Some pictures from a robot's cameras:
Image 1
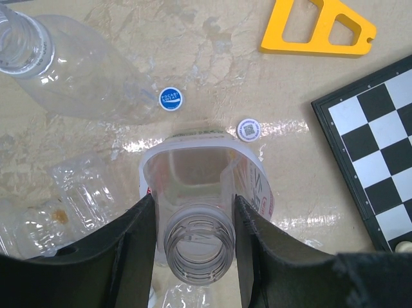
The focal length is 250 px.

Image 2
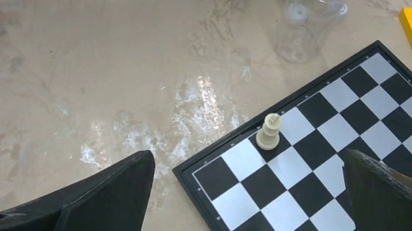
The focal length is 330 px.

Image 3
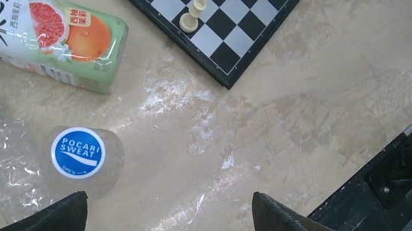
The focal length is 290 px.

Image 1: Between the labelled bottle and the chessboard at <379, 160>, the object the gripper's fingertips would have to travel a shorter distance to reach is the labelled bottle.
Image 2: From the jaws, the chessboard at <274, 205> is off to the right as seen in the photo.
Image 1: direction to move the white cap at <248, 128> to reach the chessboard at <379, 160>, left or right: right
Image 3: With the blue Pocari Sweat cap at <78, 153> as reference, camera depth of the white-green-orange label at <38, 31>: farther.
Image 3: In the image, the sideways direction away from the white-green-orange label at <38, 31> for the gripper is right.
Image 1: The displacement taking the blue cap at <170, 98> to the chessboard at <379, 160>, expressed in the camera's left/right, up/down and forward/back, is 25.0 centimetres to the right, 7.5 centimetres down and 0.6 centimetres back.
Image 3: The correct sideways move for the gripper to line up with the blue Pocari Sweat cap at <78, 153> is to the left.
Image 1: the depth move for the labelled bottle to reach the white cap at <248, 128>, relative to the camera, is farther
